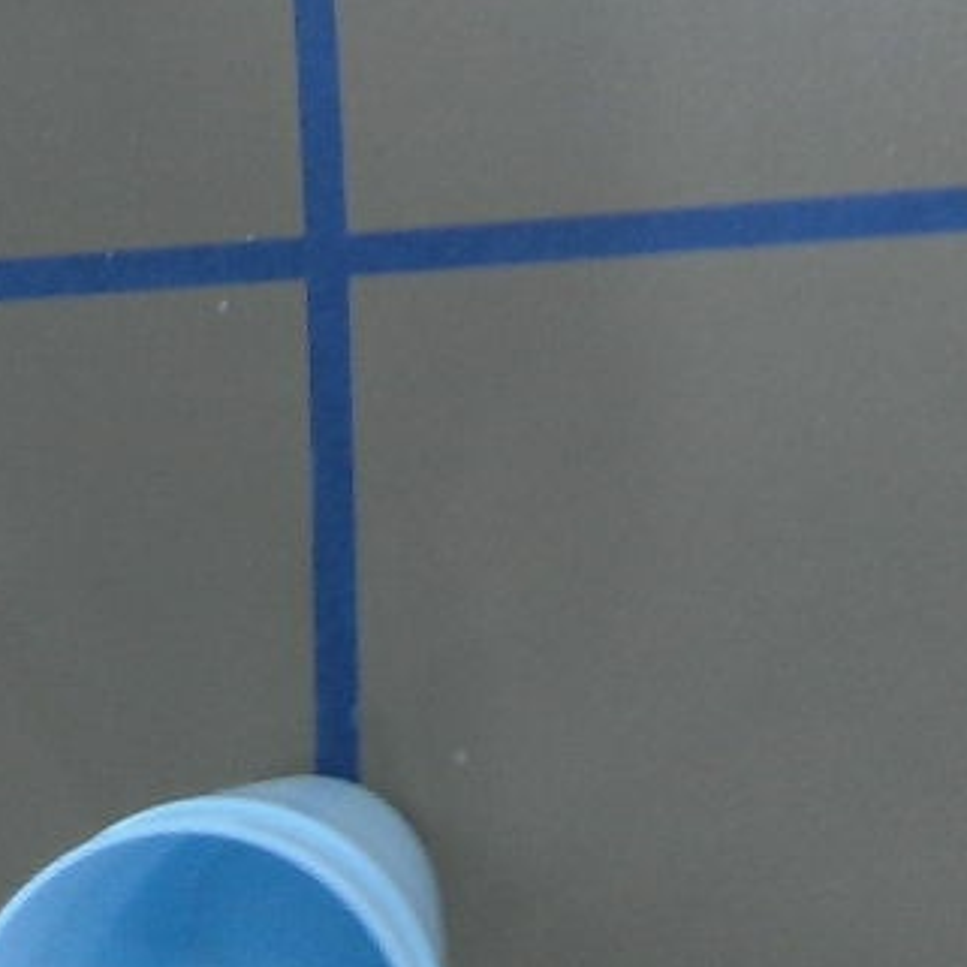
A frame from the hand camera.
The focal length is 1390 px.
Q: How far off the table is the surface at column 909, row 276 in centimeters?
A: Its height is 0.0 cm.
